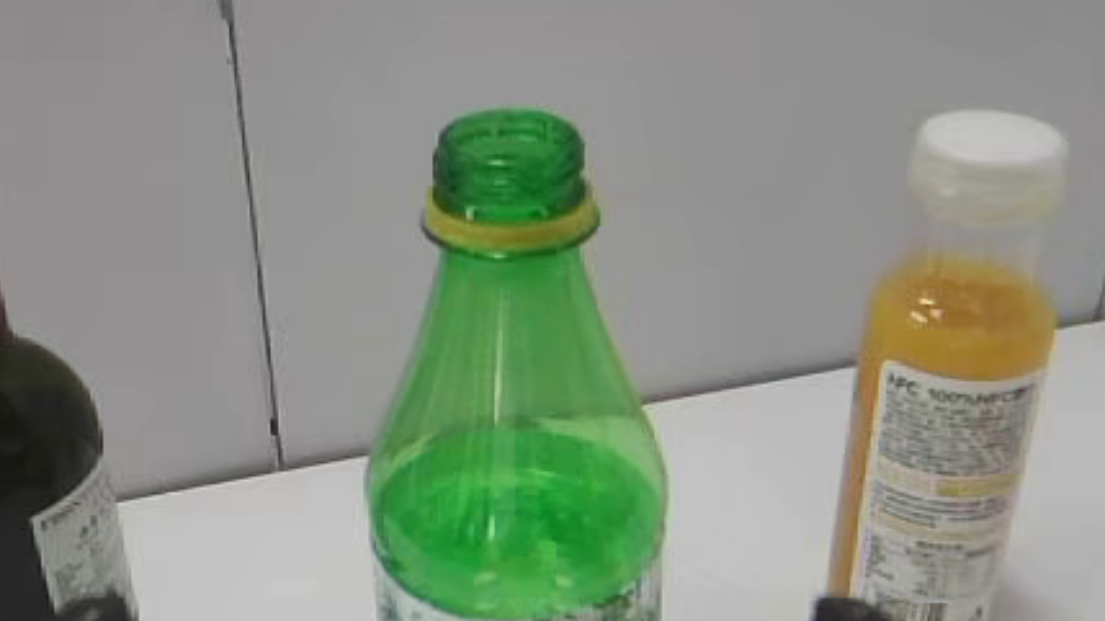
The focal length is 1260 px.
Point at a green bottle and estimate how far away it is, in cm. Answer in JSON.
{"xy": [516, 462], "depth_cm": 22.4}
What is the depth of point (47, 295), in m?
0.475
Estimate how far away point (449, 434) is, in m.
0.228
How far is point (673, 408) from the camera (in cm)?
54.1
